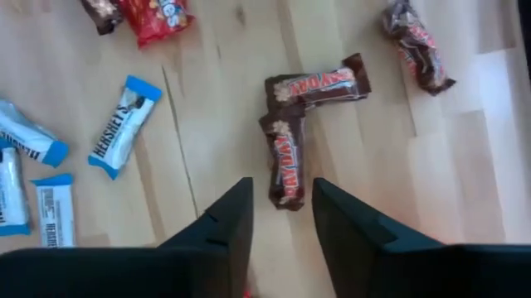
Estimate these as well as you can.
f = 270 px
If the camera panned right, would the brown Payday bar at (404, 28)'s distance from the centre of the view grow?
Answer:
no
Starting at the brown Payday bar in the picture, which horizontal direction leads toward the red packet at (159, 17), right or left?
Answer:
left
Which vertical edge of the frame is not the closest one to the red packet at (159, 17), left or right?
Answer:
right
